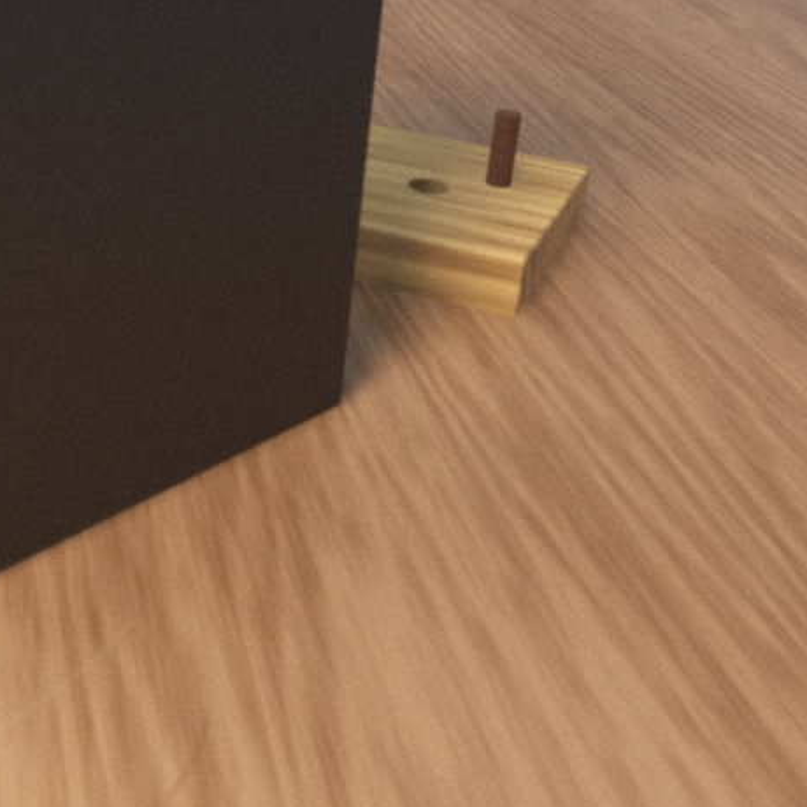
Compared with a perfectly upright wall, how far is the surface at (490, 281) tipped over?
0 degrees
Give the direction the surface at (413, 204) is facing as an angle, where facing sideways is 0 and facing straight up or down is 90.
90 degrees
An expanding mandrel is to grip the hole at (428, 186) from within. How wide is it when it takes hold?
11 millimeters
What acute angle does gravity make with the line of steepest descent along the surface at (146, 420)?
0 degrees
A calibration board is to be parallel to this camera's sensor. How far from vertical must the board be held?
28 degrees
